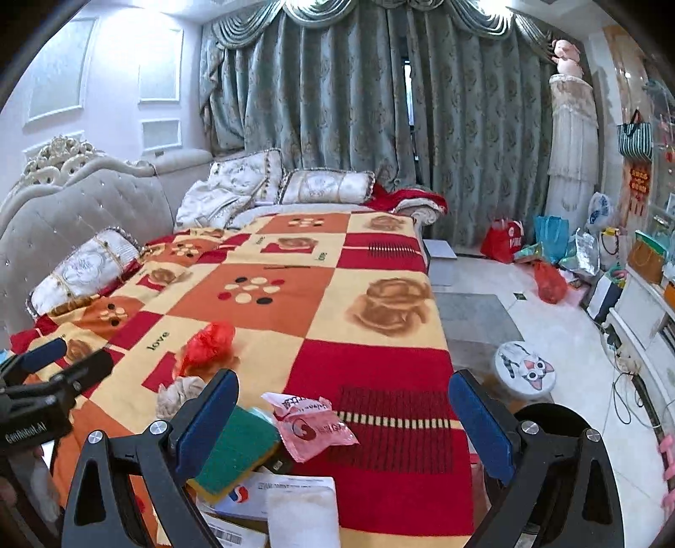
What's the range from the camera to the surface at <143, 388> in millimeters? Approximately 310 mm
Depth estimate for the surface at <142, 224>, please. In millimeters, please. Approximately 1163 mm
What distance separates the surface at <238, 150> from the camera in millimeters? Approximately 1905 mm
